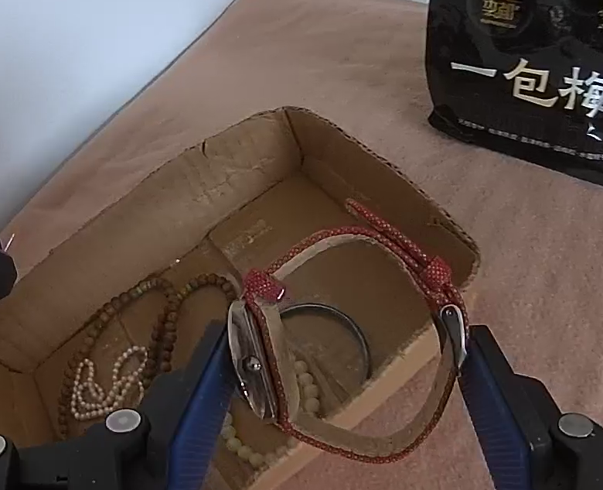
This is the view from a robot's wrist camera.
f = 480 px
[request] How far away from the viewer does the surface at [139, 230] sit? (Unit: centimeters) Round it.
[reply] About 29 centimeters
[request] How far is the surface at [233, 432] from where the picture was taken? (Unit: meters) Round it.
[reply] About 0.24 meters
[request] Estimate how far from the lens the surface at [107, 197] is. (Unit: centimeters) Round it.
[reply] About 37 centimeters
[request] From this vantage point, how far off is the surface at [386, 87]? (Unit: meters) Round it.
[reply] About 0.37 meters
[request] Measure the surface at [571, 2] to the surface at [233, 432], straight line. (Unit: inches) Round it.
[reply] About 12 inches
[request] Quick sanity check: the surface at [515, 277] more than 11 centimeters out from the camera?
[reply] Yes
